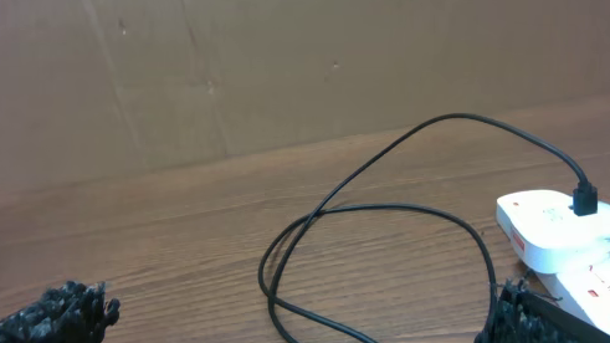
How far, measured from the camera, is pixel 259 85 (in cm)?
60.3

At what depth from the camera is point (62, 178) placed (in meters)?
0.693

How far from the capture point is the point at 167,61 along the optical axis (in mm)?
591

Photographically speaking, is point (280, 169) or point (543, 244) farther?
point (280, 169)

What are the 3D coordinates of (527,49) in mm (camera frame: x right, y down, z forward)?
(314, -173, 562)

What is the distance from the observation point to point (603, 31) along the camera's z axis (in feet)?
1.794

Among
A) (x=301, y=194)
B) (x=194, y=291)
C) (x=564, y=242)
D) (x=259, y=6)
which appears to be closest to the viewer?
(x=564, y=242)

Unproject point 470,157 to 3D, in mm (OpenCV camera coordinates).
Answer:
(206, -18, 504)

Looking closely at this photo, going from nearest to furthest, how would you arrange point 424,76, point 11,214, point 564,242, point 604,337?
point 604,337 → point 564,242 → point 424,76 → point 11,214

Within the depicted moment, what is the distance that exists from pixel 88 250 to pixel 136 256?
0.268 feet

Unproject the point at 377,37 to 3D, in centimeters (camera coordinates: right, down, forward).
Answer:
(10.2, -18.9, 56.4)

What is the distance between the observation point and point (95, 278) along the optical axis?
1.448 ft

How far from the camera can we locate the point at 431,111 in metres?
0.610

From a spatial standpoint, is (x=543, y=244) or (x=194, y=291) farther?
(x=194, y=291)

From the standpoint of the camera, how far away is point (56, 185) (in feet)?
2.298

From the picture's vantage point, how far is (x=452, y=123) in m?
0.597

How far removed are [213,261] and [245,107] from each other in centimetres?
27.4

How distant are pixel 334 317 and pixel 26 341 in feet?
0.928

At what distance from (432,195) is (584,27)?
0.345 m

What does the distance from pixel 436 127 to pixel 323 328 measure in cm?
37.8

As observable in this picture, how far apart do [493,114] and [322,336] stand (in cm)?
44.1

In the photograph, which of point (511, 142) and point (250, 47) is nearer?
point (511, 142)

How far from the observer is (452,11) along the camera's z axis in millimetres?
543
